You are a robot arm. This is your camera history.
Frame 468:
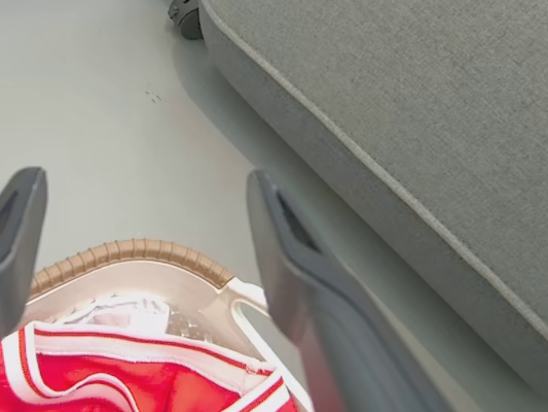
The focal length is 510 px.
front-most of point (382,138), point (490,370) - point (382,138)
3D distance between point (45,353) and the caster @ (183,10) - 46.3 centimetres
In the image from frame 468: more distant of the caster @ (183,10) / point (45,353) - the caster @ (183,10)
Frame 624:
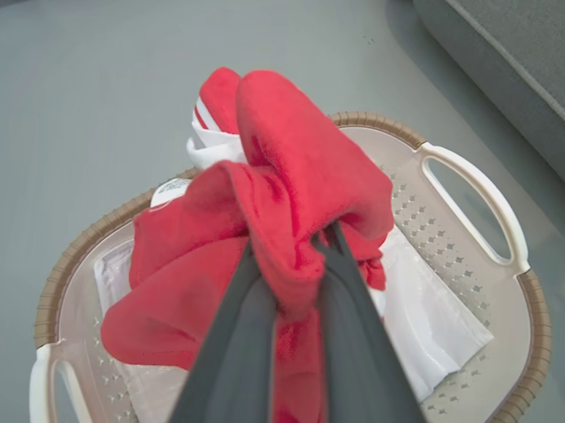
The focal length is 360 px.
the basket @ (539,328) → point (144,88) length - 46.9 centimetres
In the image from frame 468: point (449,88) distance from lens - 37.0 centimetres
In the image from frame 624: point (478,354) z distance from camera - 27.8 centimetres
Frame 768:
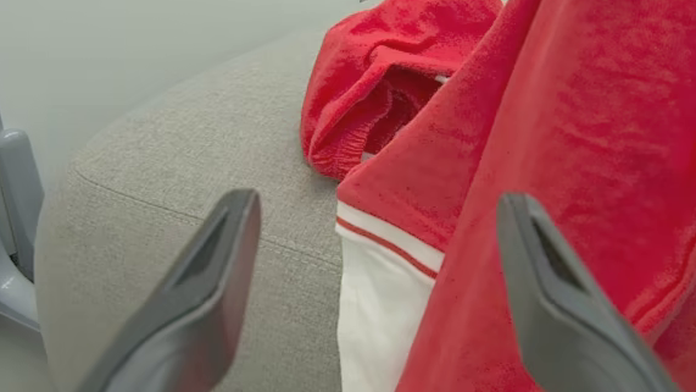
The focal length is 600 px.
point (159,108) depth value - 49.6 centimetres
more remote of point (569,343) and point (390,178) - point (390,178)
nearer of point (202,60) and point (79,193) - point (79,193)
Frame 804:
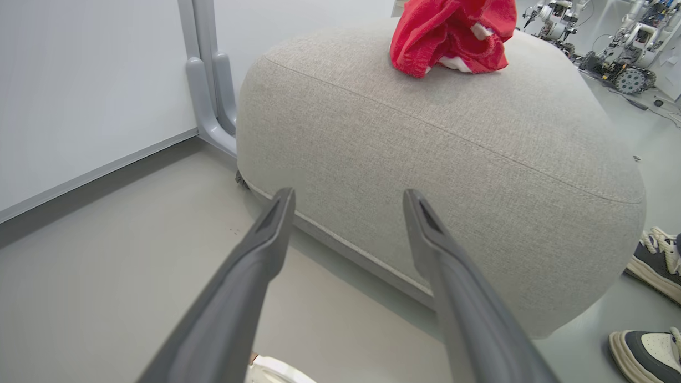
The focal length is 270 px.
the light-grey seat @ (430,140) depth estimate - 29.4 centimetres
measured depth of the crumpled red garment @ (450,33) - 31.4 centimetres
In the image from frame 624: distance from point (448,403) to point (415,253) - 12.3 centimetres
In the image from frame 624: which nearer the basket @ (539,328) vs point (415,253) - the basket @ (539,328)
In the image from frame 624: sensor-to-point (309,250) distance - 7.9 centimetres
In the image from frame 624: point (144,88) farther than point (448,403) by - 18.6 centimetres
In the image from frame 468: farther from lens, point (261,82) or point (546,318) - point (261,82)
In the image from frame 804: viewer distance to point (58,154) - 42.6 centimetres
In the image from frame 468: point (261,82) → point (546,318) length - 27.9 centimetres
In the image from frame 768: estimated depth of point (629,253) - 14.2 centimetres
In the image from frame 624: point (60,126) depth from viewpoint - 41.7 centimetres
